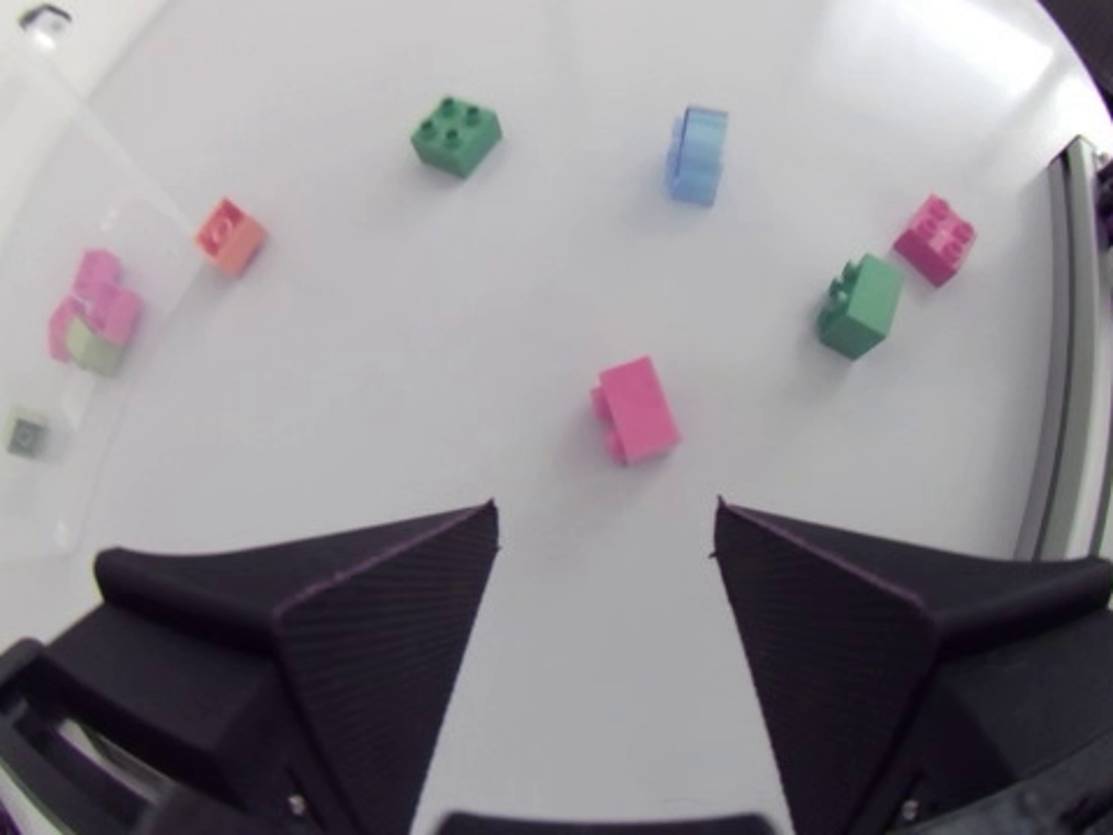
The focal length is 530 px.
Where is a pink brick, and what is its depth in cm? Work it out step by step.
Pixel: (636, 407)
Edge pixels: (615, 365), (649, 459)
Size in the image = √((649 − 615)² + (459 − 365)²) = 100 px
Physical size ≈ 3.4 cm
Distance from the camera = focal length × physical size ÷ size in the image = 530 × 3.4 ÷ 100 = 18.0 cm
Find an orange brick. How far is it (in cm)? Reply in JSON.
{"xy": [228, 233], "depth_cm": 21.4}
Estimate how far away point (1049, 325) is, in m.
0.211
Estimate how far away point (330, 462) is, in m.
0.205
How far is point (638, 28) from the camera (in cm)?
26.2
